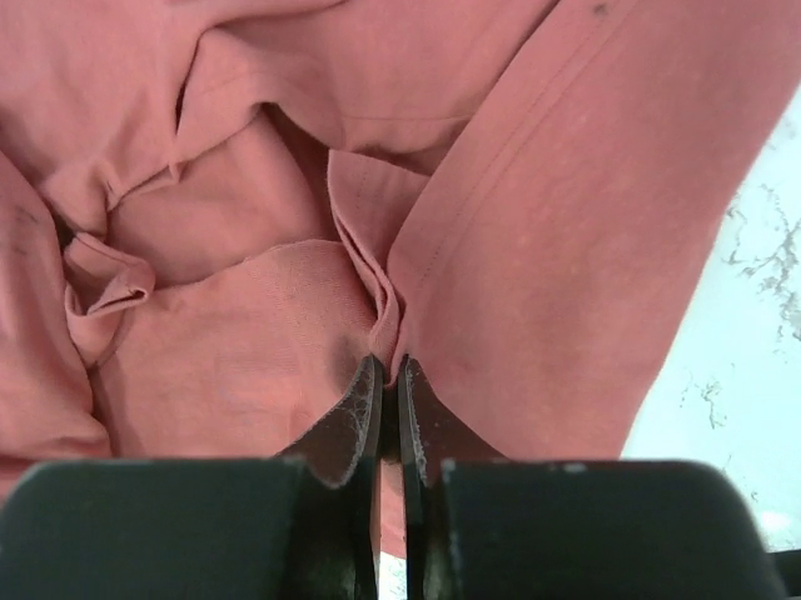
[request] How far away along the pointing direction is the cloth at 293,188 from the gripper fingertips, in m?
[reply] 0.070m
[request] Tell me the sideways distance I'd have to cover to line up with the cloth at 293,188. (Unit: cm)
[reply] Left by 3.7cm
